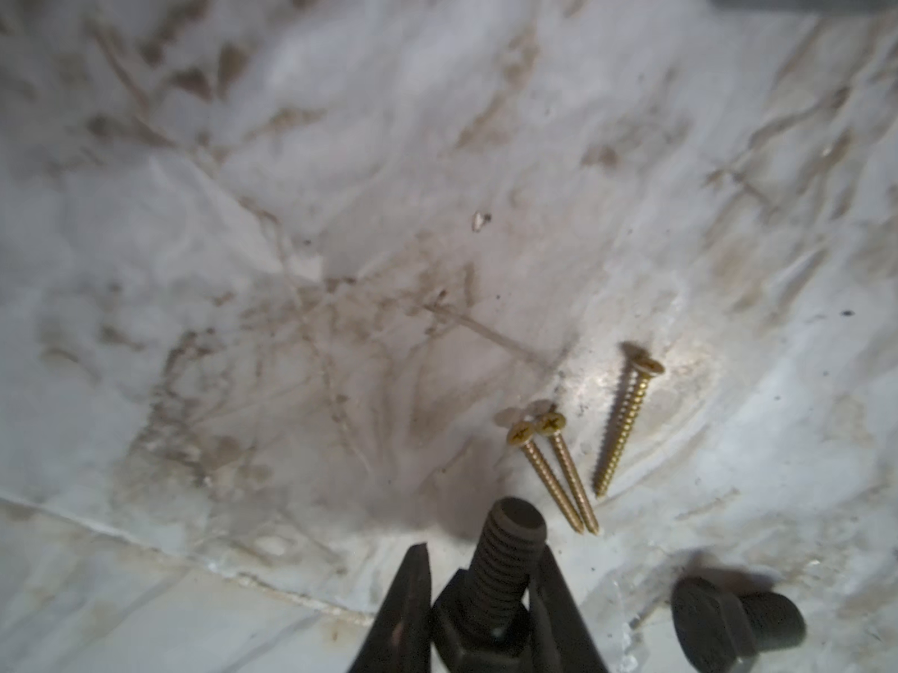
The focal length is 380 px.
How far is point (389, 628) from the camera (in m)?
0.068
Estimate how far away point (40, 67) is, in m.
0.065
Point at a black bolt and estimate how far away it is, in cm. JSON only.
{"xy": [511, 545], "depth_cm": 8.0}
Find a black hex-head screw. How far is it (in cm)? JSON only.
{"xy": [728, 627], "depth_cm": 10.2}
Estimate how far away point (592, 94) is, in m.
0.069
